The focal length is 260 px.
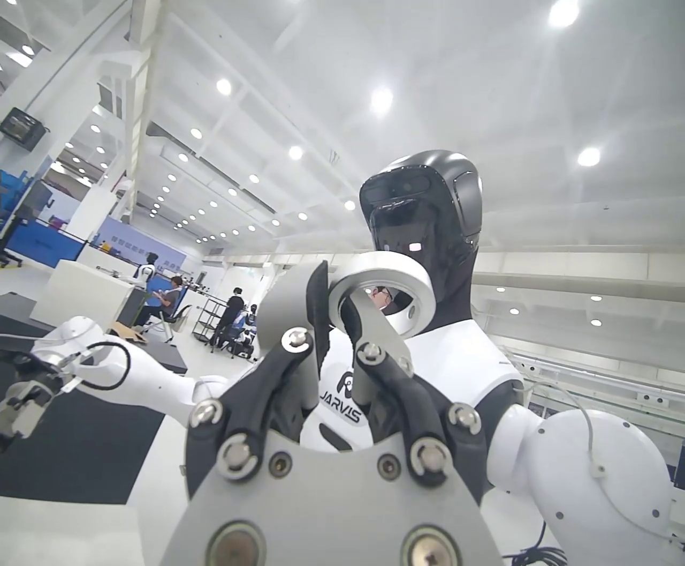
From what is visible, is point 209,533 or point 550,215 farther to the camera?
point 550,215

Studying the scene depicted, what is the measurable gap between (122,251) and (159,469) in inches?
259.97

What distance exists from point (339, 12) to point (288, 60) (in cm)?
117.8

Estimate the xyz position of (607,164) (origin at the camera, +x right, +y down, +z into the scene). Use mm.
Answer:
(4742, -2110, 4006)

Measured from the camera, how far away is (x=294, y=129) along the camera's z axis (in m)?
5.412

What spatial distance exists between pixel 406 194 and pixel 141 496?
7.053 feet

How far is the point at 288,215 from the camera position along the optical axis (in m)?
8.095

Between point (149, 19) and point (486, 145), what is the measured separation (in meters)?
6.134

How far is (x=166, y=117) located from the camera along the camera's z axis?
6.056 meters

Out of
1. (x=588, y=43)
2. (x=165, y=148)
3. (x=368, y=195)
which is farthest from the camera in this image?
(x=165, y=148)

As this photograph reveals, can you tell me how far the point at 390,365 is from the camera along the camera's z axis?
8.3 centimetres

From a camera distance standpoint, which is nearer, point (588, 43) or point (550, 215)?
point (588, 43)

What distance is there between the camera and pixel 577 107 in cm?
350.4

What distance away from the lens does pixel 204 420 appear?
7.0cm

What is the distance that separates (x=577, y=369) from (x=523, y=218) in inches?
179.24

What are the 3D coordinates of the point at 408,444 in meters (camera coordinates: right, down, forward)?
(0.019, 0.040, 0.064)

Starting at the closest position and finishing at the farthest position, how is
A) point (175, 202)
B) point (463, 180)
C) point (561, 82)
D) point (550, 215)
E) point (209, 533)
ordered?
point (209, 533), point (463, 180), point (561, 82), point (550, 215), point (175, 202)

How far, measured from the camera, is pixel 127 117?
5066 millimetres

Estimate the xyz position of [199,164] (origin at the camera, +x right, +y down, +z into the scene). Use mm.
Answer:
(-3854, -3487, 7193)

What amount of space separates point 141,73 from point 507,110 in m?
6.508

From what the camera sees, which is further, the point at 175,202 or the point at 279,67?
the point at 175,202

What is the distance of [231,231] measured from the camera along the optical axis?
334.89 inches

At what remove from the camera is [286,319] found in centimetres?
9.9
